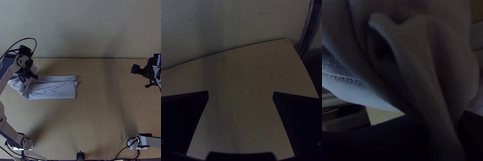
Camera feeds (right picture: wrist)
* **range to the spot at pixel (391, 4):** 4.1 inches.
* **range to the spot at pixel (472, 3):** 9.5 inches.
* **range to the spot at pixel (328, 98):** 21.4 inches.
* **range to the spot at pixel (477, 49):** 9.5 inches.
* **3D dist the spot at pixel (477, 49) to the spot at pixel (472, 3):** 3.2 inches.
